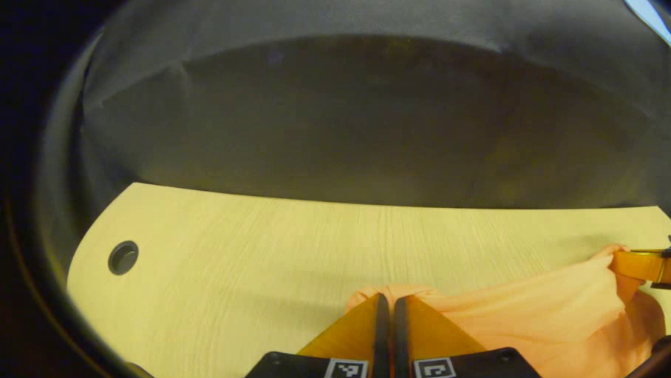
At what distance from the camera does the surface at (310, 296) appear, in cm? 15.8 centimetres
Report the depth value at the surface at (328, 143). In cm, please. 22.1 centimetres
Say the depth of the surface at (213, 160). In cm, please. 25.7 centimetres
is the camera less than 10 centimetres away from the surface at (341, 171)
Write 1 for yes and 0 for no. 0
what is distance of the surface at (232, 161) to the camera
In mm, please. 253 millimetres
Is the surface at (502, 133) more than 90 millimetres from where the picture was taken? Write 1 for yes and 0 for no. 1
